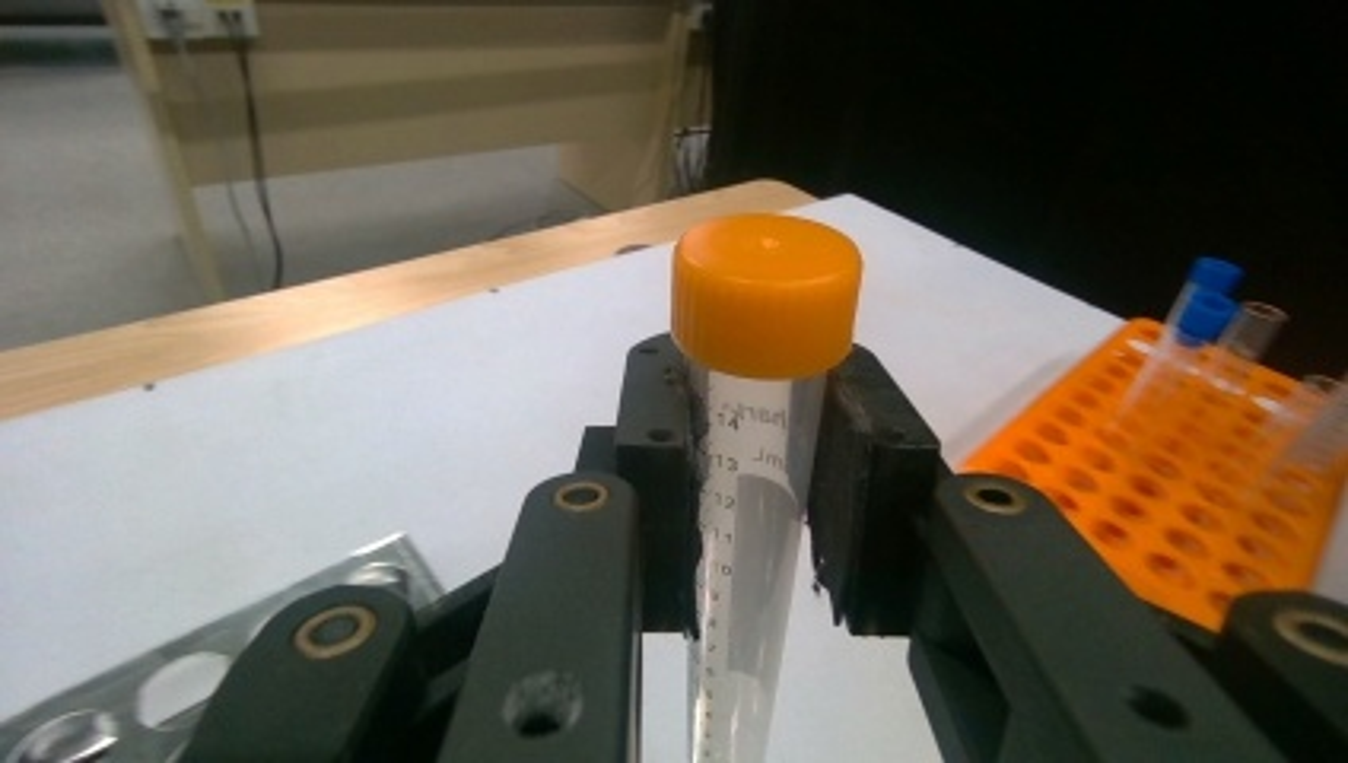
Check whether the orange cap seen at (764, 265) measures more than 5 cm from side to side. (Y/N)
N
